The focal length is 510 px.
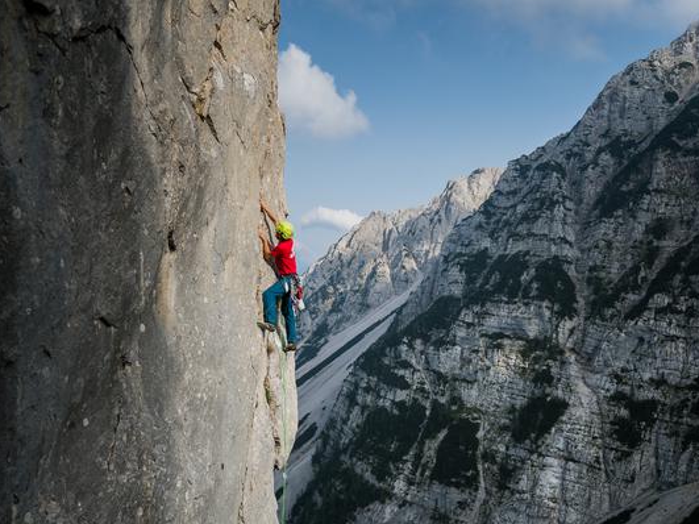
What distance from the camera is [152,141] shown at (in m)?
11.2

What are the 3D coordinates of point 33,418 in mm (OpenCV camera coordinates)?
(-5143, 2542, 8189)

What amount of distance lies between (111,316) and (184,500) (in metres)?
5.38

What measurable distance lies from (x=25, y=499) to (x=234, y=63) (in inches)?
513

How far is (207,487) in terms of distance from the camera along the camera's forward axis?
13615 mm

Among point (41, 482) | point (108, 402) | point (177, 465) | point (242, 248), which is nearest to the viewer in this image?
point (41, 482)

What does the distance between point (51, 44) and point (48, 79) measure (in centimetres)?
63

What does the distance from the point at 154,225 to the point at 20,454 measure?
5.23 meters

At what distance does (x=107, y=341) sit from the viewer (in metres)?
9.98

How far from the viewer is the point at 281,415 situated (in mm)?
21412

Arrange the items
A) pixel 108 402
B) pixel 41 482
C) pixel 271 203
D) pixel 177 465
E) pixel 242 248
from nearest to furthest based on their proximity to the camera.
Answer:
pixel 41 482 < pixel 108 402 < pixel 177 465 < pixel 242 248 < pixel 271 203

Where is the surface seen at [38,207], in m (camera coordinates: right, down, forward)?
(-5.07, -0.89, 8.30)

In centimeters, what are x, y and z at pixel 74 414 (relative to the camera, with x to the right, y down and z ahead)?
(-501, 277, 919)

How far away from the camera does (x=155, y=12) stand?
11.3 m

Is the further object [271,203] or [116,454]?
[271,203]

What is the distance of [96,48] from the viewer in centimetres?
950

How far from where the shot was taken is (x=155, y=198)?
37.3 ft

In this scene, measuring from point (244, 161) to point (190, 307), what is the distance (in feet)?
19.5

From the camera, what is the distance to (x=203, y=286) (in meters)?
13.8

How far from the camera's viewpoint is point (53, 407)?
8.60 meters

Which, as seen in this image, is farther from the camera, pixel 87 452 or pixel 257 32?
pixel 257 32

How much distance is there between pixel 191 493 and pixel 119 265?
6.28 meters

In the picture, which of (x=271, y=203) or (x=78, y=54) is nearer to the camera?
(x=78, y=54)
